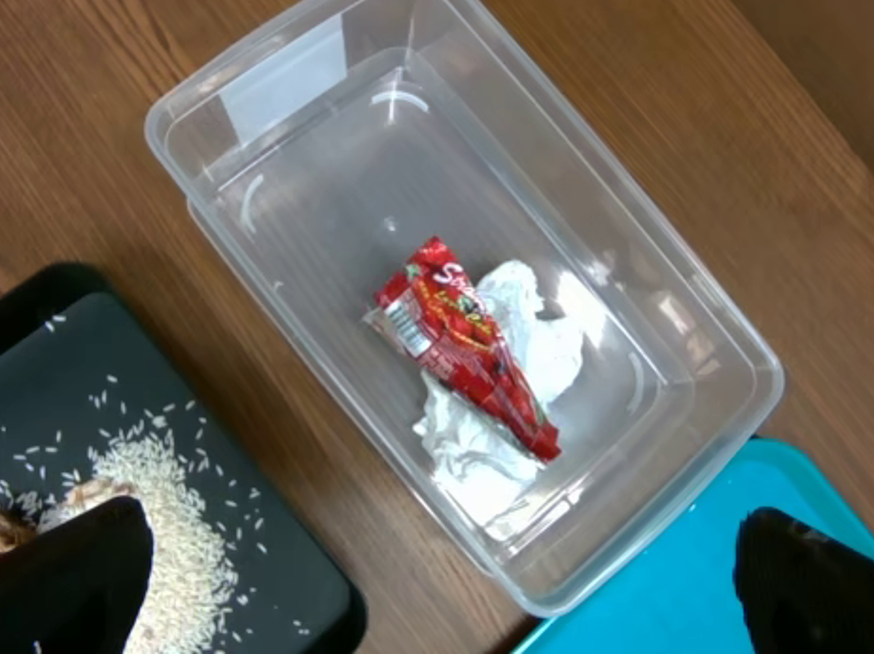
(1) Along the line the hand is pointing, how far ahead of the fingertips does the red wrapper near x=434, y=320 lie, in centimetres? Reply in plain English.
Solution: The gripper's remaining advance to be level with the red wrapper near x=434, y=320 is 23.1 centimetres.
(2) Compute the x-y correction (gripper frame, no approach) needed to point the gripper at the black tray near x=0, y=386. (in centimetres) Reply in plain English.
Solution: Aligning the claw with the black tray near x=0, y=386 in the gripper's frame takes 26.2 centimetres left and 12.2 centimetres down.
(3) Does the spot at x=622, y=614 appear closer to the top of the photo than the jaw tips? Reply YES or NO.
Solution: NO.
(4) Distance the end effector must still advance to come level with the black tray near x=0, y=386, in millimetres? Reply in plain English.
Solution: In the pointing direction, the distance still to close between the jaws and the black tray near x=0, y=386 is 231 millimetres.
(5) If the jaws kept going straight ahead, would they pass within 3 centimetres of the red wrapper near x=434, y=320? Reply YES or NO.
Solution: NO
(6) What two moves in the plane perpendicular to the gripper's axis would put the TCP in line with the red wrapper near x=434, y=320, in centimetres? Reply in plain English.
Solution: The in-plane displacement from the gripper axis to the red wrapper near x=434, y=320 amounts to 0.7 centimetres left and 7.8 centimetres down.
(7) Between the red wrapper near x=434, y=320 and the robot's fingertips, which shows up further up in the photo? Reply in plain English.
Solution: The red wrapper near x=434, y=320 is further up in the photo.
